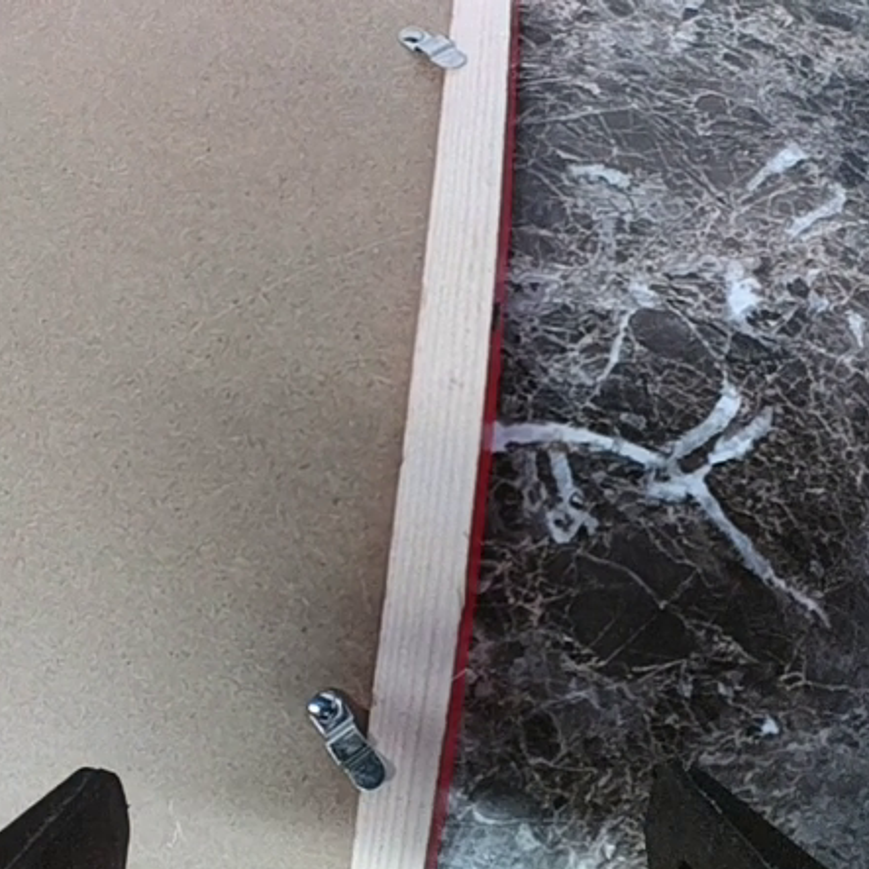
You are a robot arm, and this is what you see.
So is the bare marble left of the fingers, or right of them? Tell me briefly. The answer is right.
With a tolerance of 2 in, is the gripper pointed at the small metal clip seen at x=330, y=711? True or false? true
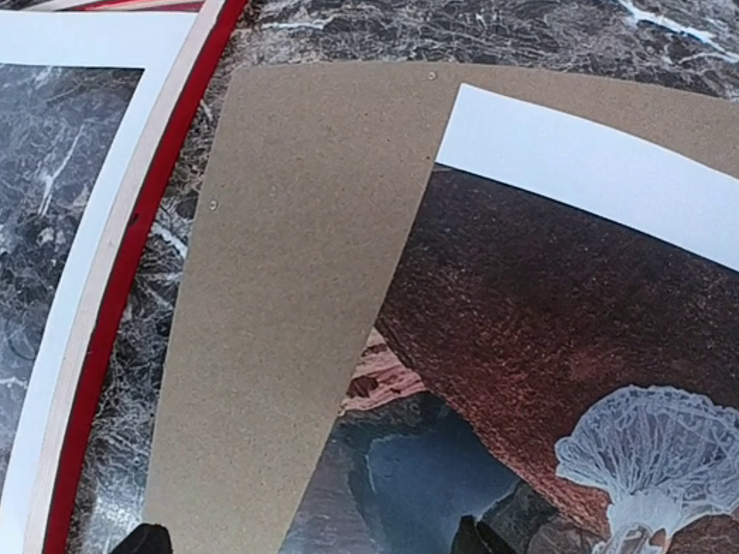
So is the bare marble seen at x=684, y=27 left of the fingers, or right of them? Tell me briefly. The answer is right.
